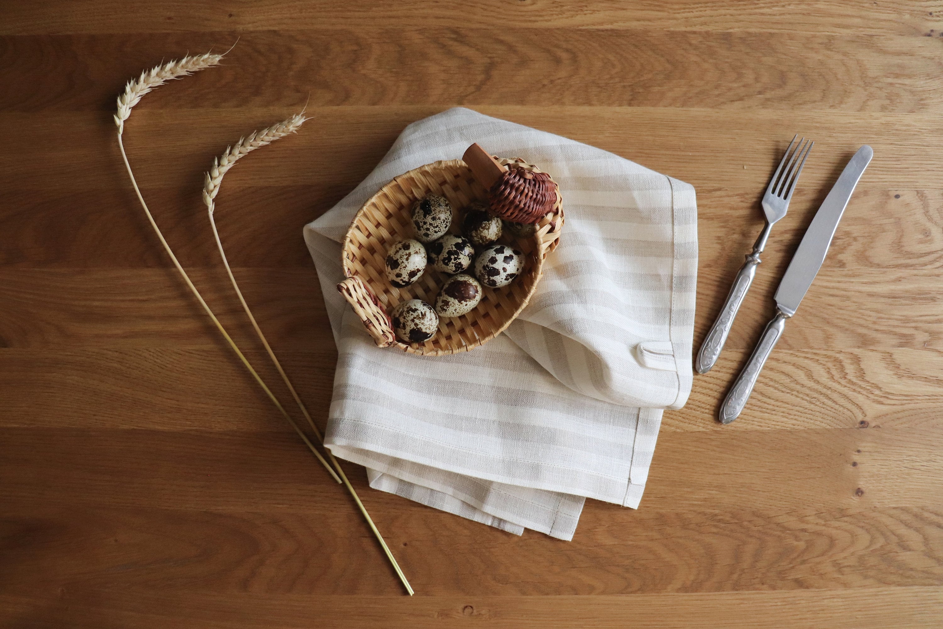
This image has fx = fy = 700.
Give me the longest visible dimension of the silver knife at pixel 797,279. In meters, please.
0.238 meters
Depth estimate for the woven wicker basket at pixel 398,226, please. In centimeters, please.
50.1 centimeters
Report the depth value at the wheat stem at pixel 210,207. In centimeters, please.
51.5 centimeters
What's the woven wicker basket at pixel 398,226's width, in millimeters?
148 millimeters
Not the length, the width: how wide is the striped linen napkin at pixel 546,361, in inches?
11.5 inches
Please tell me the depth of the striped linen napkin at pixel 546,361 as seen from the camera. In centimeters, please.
51.0 centimeters
